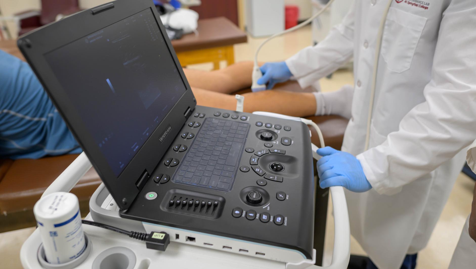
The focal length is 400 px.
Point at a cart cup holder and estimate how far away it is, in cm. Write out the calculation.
Pixel: (65, 264)
Opposite edges: (39, 263), (90, 252)
Size in the image = sqrt((90 - 39)**2 + (263 - 252)**2) = 52 px
Actual size ~ 9.6 cm
Depth = focal length * actual size / size in the image = 400 * 9.6 / 52 = 73.8 cm
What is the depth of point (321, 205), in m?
1.494
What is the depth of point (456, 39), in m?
0.994
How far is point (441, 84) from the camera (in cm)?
104.5
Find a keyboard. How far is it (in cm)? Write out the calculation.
Pixel: (213, 154)
Opposite edges: (193, 185), (236, 121)
Size in the image = sqrt((236 - 193)**2 + (185 - 121)**2) = 77 px
Actual size ~ 18.1 cm
Depth = focal length * actual size / size in the image = 400 * 18.1 / 77 = 94.0 cm
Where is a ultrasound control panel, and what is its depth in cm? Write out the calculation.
Pixel: (234, 180)
Opposite edges: (150, 177), (313, 184)
Size in the image = sqrt((313 - 150)**2 + (184 - 177)**2) = 163 px
Actual size ~ 35.0 cm
Depth = focal length * actual size / size in the image = 400 * 35.0 / 163 = 85.9 cm
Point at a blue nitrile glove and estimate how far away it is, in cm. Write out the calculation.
Pixel: (341, 170)
Opposite edges: (317, 152), (370, 188)
Size in the image = sqrt((370 - 317)**2 + (188 - 152)**2) = 64 px
Actual size ~ 17.4 cm
Depth = focal length * actual size / size in the image = 400 * 17.4 / 64 = 108.7 cm
